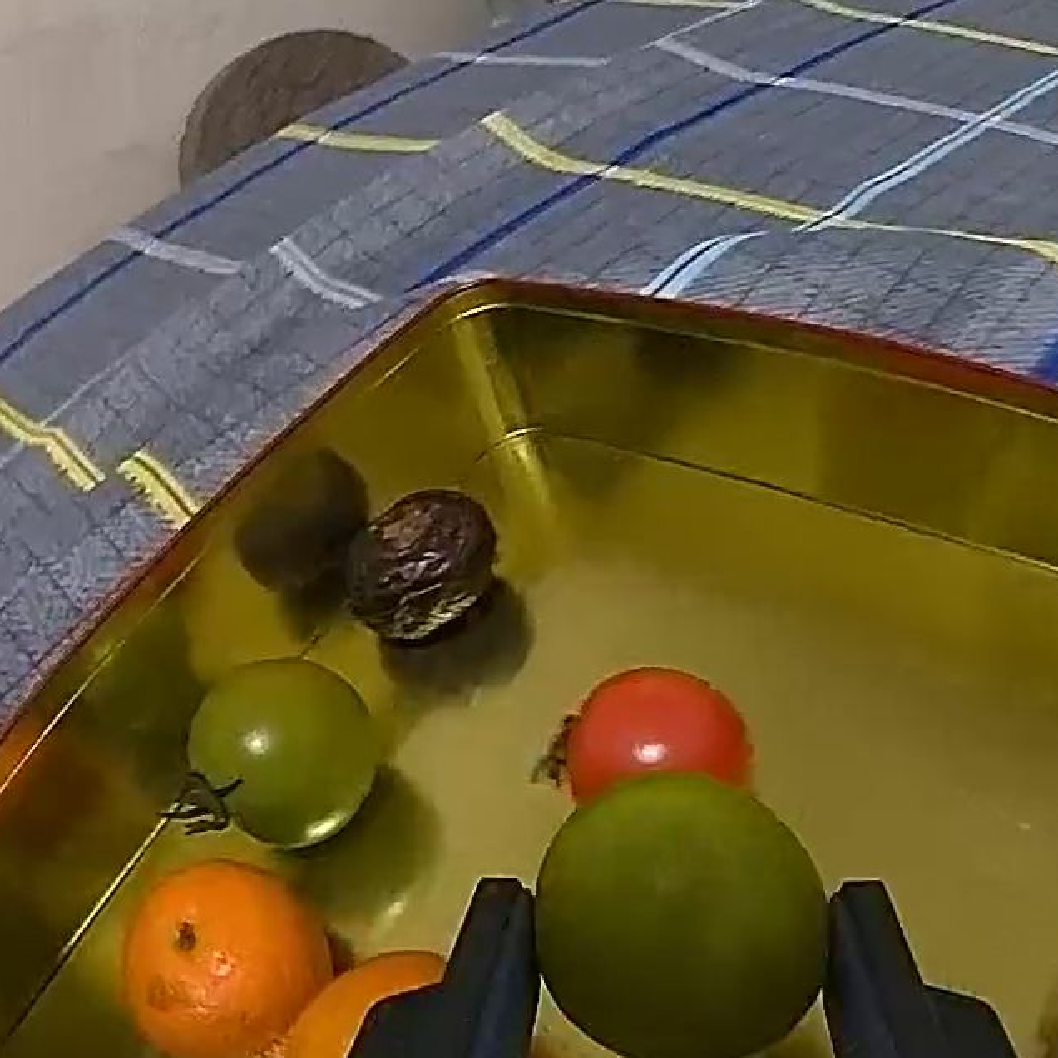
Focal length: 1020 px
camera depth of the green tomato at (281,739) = 17.3 cm
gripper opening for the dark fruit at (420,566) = 3.6 cm
